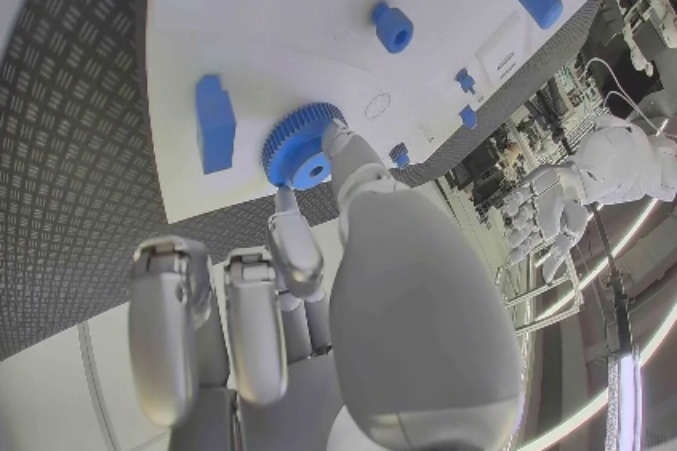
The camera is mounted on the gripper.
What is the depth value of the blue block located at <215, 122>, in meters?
It's roughly 0.065 meters from the lens.
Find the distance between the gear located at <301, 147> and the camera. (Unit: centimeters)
Around 12.7 centimeters.
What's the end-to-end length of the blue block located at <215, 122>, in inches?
I'd put the blue block located at <215, 122> at 1.3 inches.
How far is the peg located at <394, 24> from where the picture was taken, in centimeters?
I'd estimate 6.9 centimeters.
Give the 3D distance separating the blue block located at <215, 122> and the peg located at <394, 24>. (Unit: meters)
The distance is about 0.073 meters.
